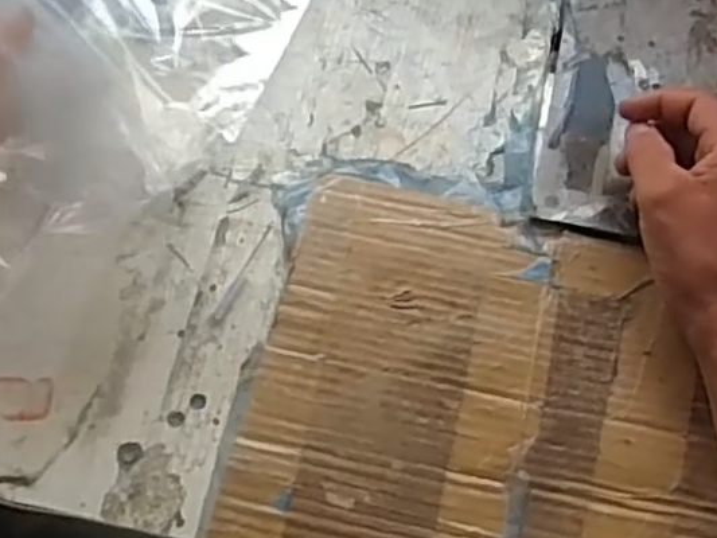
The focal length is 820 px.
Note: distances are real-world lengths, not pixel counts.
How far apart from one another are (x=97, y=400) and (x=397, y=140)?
0.235 meters

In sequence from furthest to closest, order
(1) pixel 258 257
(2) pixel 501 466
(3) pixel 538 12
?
(3) pixel 538 12, (1) pixel 258 257, (2) pixel 501 466

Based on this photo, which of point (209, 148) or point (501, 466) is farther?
point (209, 148)

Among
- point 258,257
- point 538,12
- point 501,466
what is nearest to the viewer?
point 501,466

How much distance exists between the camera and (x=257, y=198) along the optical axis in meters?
0.520

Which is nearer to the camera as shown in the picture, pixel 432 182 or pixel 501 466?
pixel 501 466

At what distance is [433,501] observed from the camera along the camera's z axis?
44.3 centimetres

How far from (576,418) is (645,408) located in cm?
3.9

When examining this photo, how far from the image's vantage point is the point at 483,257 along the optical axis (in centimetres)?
48.7

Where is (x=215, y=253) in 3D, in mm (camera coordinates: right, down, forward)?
(-84, -11, 509)

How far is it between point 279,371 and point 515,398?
0.438 ft

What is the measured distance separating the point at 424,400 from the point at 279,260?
121mm

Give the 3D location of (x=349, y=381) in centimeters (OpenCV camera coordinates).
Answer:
(-0.4, 6.2, 47.2)

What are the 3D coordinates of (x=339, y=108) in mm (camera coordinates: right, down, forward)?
(-11, -107, 542)

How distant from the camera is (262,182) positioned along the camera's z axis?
1.720 feet

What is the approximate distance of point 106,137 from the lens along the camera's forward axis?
528 mm

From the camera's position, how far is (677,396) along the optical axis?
0.447m

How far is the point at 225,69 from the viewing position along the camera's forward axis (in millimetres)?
557

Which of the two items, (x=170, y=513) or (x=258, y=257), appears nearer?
(x=170, y=513)

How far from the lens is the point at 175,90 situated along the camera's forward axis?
1.800 feet

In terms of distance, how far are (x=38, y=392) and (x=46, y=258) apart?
79 mm

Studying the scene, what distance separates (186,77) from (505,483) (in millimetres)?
329

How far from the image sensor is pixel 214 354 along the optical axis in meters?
0.484
